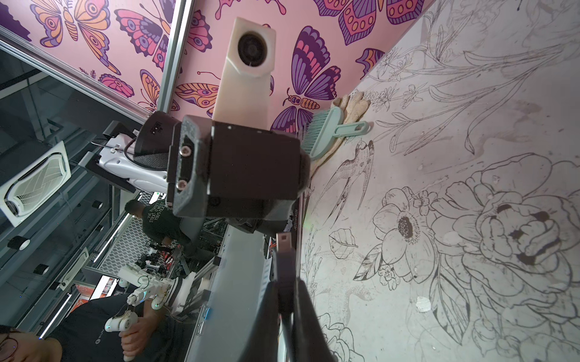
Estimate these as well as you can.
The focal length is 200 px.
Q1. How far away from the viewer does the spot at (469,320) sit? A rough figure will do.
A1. 6 in.

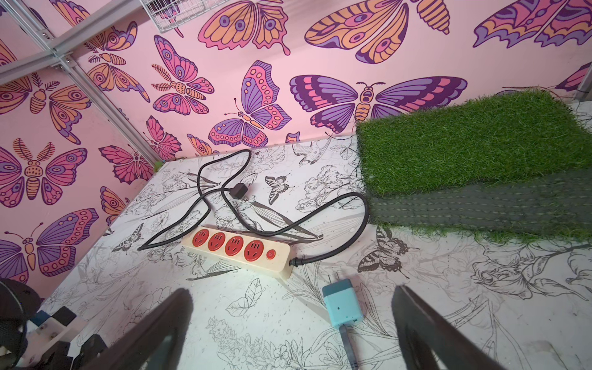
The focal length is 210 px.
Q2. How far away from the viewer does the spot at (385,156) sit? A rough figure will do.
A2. 16 in.

